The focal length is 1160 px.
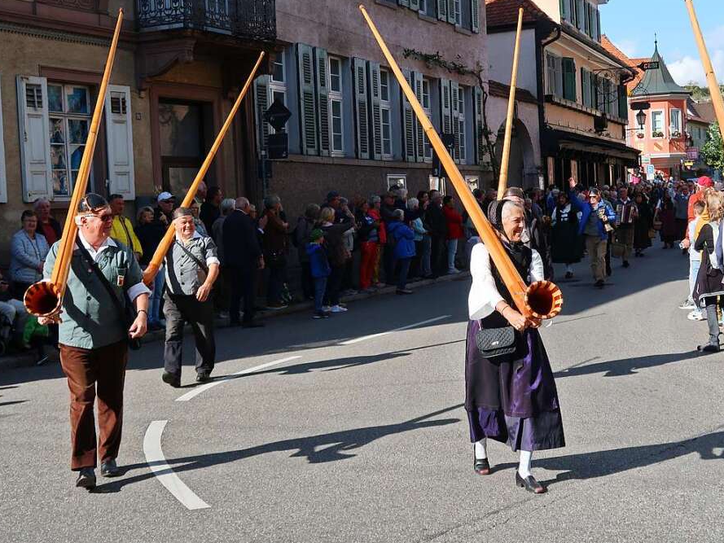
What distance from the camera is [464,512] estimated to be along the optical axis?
6109 mm

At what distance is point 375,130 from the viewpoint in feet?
94.8

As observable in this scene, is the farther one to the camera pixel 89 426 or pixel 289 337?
pixel 289 337

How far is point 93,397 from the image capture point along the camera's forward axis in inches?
283

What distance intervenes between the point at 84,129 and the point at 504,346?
13469 millimetres

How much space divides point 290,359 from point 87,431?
5.80 m

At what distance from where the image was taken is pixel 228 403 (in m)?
9.95

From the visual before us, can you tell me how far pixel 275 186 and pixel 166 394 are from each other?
1359 cm

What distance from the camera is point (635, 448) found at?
765cm

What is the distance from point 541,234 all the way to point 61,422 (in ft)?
15.7

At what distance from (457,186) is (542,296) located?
74 cm

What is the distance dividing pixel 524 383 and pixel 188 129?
16.1m

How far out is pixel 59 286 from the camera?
6348mm

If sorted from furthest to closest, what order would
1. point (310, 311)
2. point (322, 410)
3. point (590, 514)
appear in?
point (310, 311) > point (322, 410) > point (590, 514)

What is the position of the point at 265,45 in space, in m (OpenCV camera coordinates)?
(-1.77, -4.18, 21.40)

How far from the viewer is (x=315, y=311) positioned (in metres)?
18.1

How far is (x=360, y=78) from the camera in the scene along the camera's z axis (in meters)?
28.1

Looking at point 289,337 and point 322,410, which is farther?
point 289,337

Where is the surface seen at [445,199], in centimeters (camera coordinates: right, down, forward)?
(179, -154, 2474)

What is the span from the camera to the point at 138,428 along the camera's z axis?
29.0ft

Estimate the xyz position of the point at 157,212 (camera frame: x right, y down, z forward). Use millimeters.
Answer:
(-3004, -862, 17039)

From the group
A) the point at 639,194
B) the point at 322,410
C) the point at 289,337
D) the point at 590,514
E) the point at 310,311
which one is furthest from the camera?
the point at 639,194

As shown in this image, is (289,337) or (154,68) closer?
(289,337)
